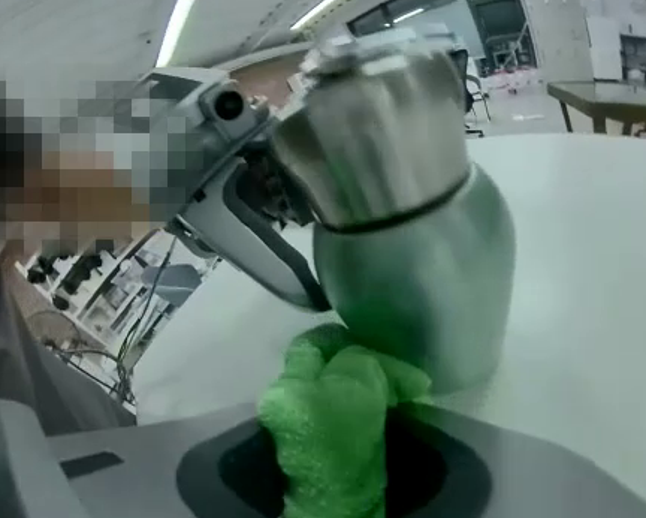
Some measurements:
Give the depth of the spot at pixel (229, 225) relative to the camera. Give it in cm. ~11.2 cm
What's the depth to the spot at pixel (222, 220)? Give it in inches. ~4.4 in
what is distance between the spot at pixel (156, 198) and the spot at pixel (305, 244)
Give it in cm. ~21.0 cm
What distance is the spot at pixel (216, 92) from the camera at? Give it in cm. ~11.4 cm
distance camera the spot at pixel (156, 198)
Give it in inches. ~4.6 in
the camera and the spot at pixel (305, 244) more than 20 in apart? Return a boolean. false
